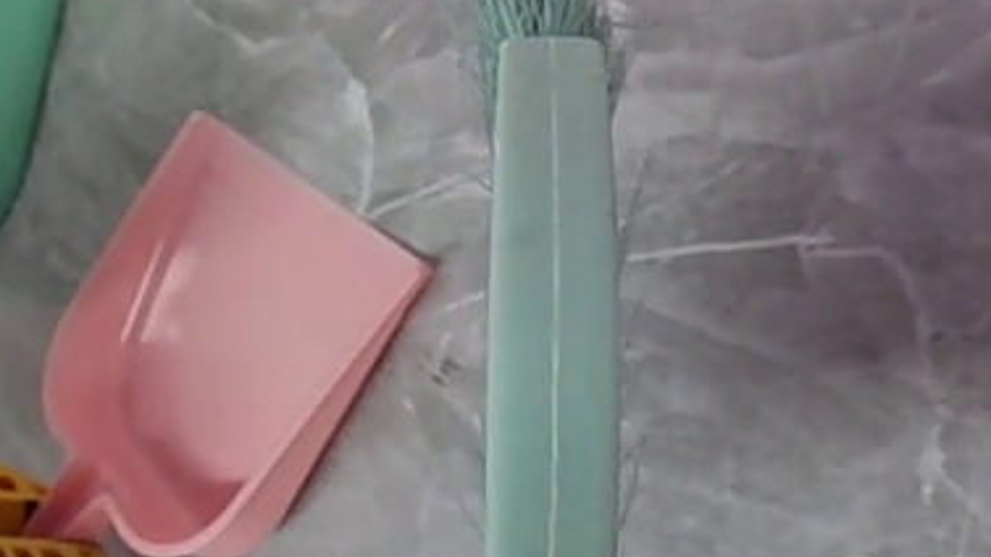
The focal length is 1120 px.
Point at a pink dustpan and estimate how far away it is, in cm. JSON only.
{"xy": [224, 332], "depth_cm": 38.1}
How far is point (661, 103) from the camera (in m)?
0.295
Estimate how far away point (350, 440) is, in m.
0.340
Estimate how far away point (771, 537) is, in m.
0.261
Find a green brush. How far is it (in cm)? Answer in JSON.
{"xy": [548, 59], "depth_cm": 8.7}
